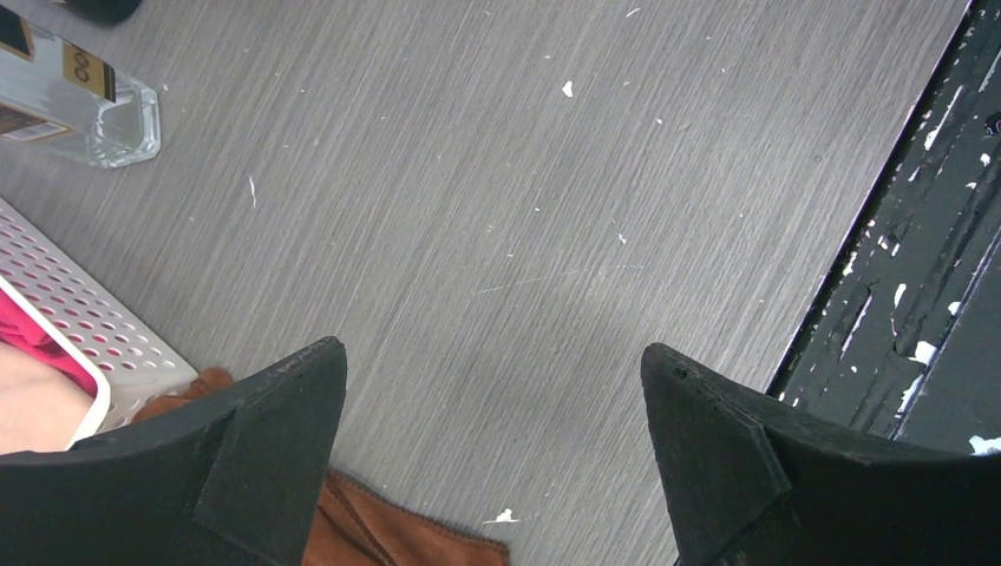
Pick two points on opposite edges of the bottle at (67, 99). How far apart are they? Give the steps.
Real span ≈ 7.3 cm
Edge pixels: (42, 148), (92, 54)
Span in the image = √((92 − 42)² + (148 − 54)²) = 106 px
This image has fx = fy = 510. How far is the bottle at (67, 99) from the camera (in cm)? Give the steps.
Distance = focal length × real span ÷ span in the image = 510 × 7.3 ÷ 106 = 35.1 cm
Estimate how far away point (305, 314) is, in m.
0.360
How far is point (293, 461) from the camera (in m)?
0.111
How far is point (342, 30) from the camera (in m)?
0.374
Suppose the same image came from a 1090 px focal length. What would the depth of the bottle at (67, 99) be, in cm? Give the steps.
Distance = focal length × real span ÷ span in the image = 1090 × 7.3 ÷ 106 = 75.1 cm
